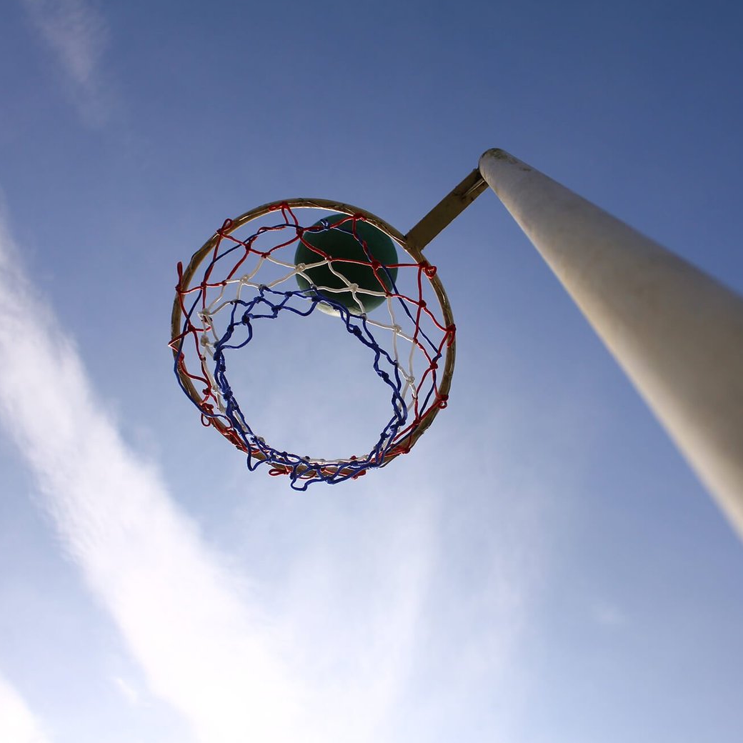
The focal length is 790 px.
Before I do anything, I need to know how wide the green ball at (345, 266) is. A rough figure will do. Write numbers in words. Twenty-two centimetres
